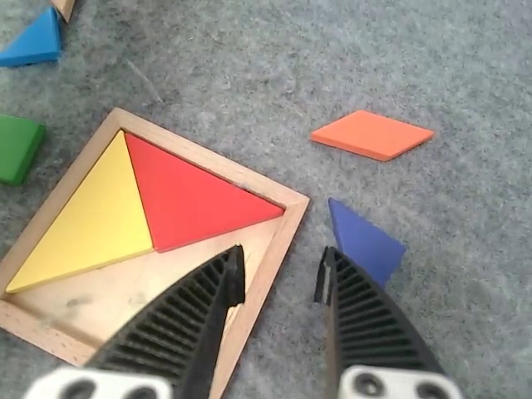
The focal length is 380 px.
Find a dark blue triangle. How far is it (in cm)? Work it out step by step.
Pixel: (365, 243)
Endpoints: (331, 221), (396, 268)
Span in pixels = √((396 - 331)² + (268 - 221)²) = 80 px
Real span ≈ 4.1 cm
Distance from the camera = focal length × real span / span in pixels = 380 × 4.1 / 80 = 19.5 cm
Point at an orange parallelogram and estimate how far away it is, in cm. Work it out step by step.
Pixel: (371, 133)
Endpoints: (365, 156), (378, 115)
Span in pixels = √((378 - 365)² + (156 - 115)²) = 43 px
Real span ≈ 2.8 cm
Distance from the camera = focal length × real span / span in pixels = 380 × 2.8 / 43 = 24.7 cm
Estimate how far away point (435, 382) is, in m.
0.072
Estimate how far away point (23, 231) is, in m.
0.199
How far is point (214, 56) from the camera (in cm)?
24.3
